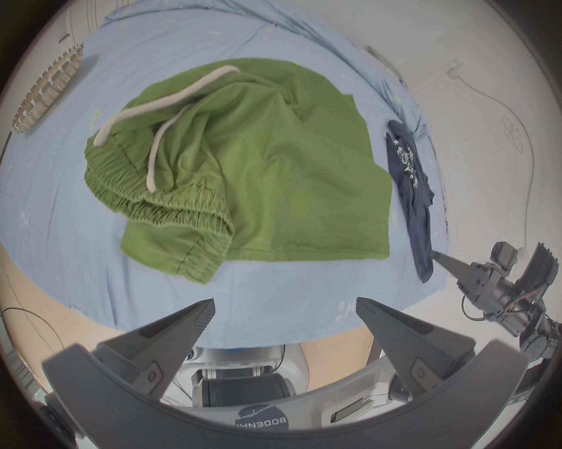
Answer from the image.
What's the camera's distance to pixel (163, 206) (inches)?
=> 4.3
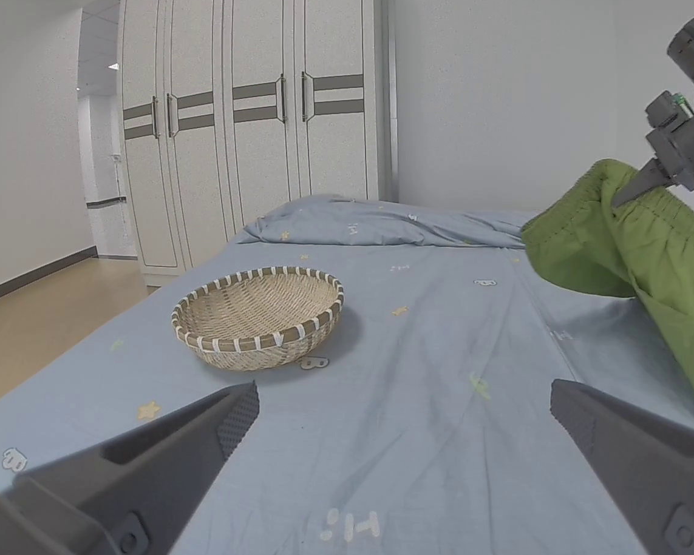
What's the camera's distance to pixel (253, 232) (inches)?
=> 43.7
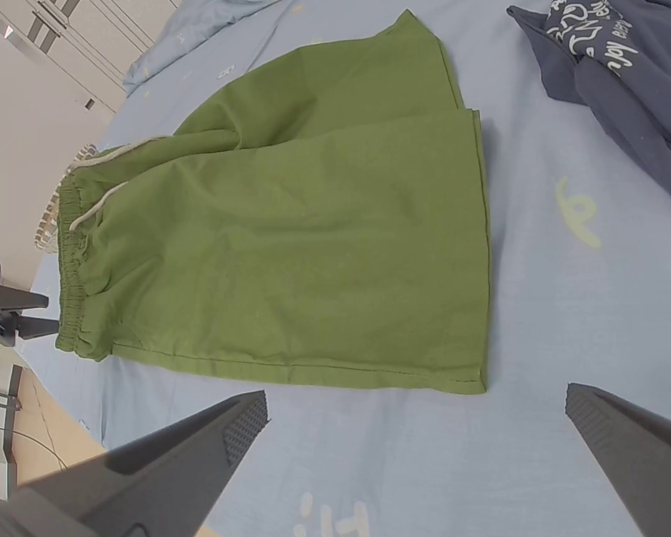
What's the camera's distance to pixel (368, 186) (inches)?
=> 8.8
